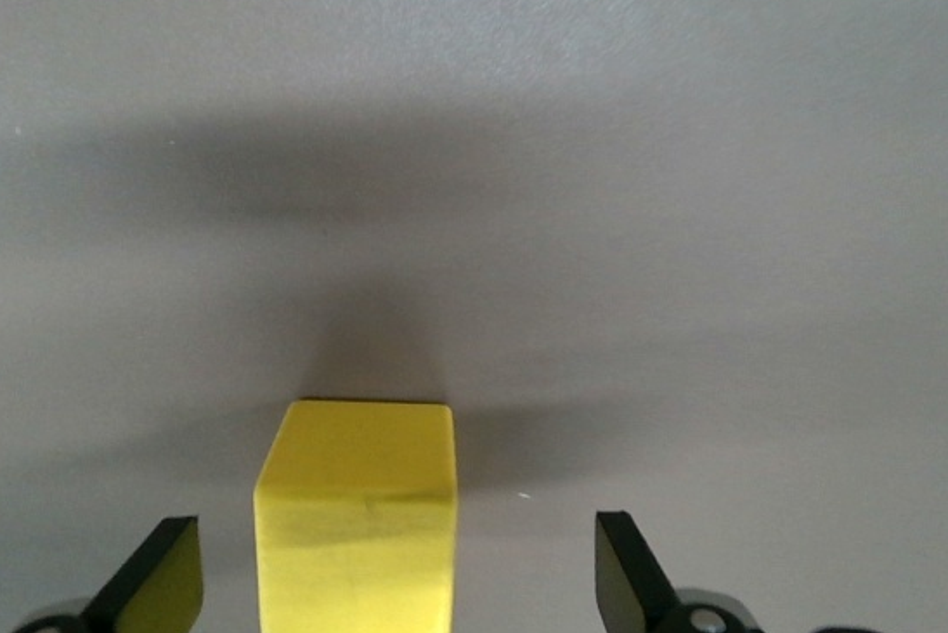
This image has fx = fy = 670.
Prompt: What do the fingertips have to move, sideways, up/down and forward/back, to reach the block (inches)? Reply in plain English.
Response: 0.4 inches to the left, 0.3 inches up and 0.1 inches back from the fingertips.

